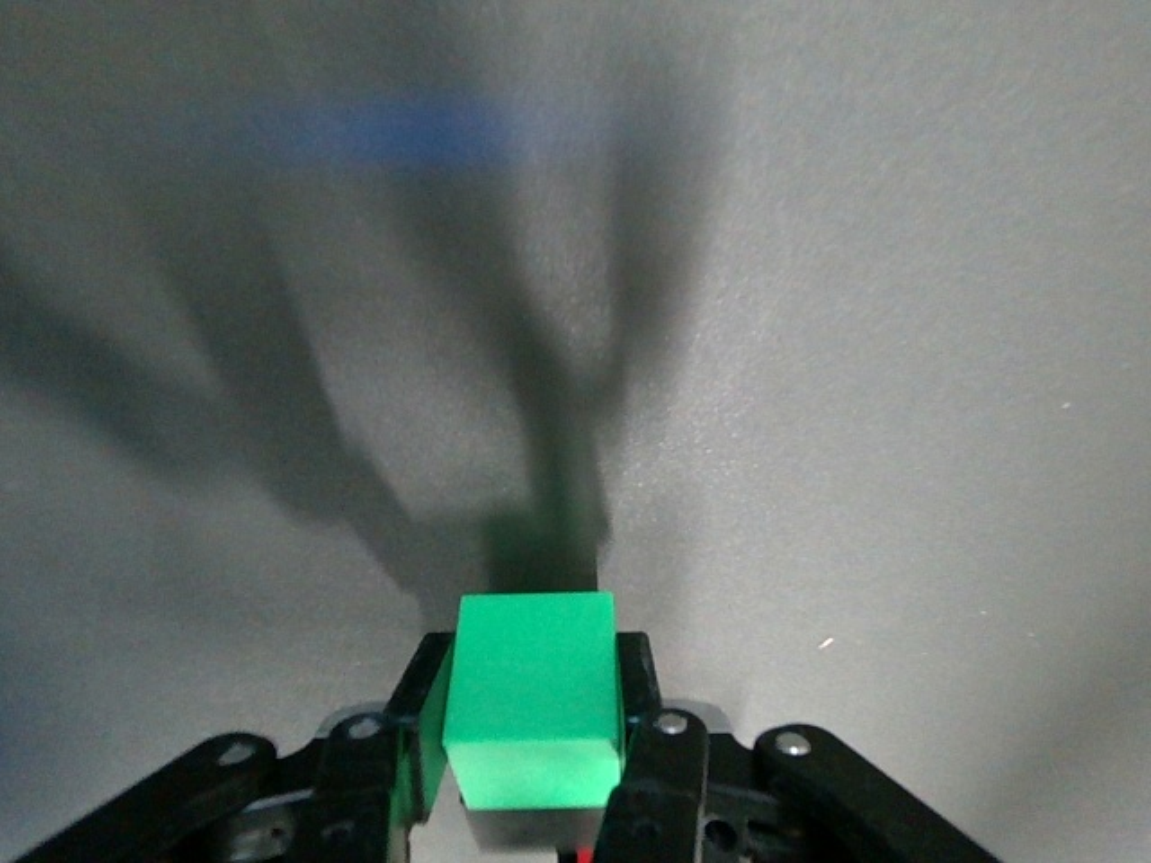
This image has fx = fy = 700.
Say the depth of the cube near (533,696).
14 cm
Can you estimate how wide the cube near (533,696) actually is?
3 cm
